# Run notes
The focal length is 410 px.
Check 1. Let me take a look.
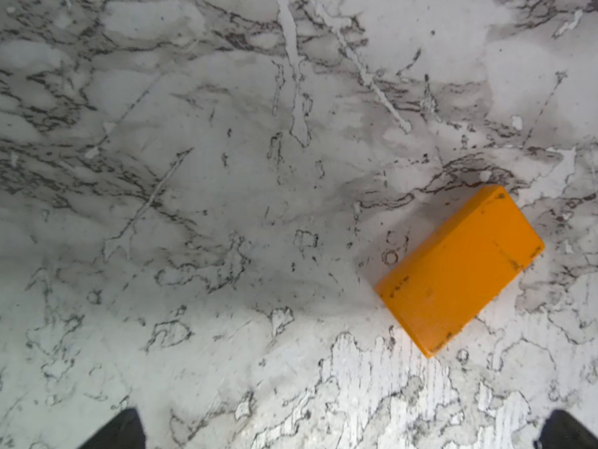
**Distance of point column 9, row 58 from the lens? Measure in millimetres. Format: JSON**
{"value_mm": 144}

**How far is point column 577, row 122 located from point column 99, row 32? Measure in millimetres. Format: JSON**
{"value_mm": 182}

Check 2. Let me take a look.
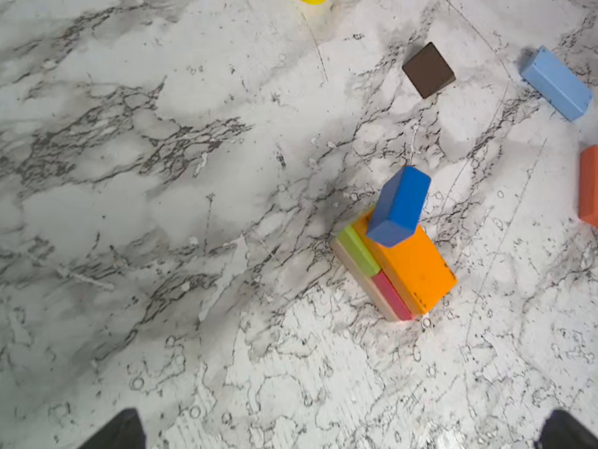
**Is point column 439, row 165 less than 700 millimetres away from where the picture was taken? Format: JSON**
{"value": true}

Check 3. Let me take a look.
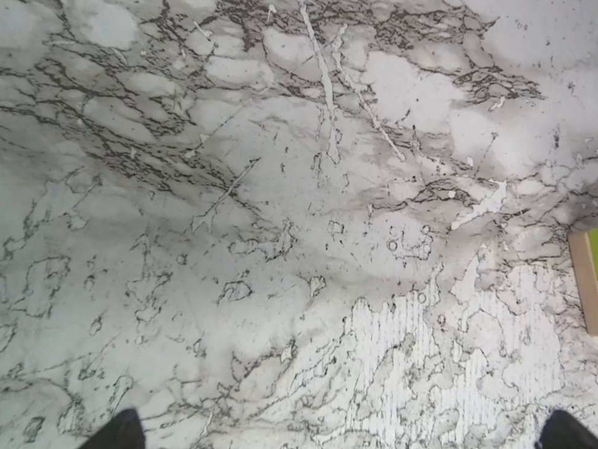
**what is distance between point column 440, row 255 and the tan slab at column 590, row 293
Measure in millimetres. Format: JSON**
{"value_mm": 99}

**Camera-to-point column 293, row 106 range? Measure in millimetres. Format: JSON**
{"value_mm": 213}

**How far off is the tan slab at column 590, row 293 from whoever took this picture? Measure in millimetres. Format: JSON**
{"value_mm": 230}

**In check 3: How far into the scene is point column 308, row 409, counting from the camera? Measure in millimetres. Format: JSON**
{"value_mm": 199}

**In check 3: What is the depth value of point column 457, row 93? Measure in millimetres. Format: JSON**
{"value_mm": 236}

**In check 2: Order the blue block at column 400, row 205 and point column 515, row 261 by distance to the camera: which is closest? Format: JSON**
{"value": "blue block at column 400, row 205"}

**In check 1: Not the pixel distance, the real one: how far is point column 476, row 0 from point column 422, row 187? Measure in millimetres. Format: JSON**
{"value_mm": 71}

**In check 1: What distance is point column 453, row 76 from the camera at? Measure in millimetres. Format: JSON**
{"value_mm": 149}

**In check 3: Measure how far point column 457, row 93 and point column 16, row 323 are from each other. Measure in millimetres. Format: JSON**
{"value_mm": 245}

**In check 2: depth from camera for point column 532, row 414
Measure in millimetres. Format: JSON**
{"value_mm": 253}

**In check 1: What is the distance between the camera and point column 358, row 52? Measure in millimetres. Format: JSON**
{"value_mm": 147}

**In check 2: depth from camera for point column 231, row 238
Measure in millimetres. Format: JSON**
{"value_mm": 241}

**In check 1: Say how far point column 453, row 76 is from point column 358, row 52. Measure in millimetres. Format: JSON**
{"value_mm": 38}

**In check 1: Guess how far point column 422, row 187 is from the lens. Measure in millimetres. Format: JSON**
{"value_mm": 152}

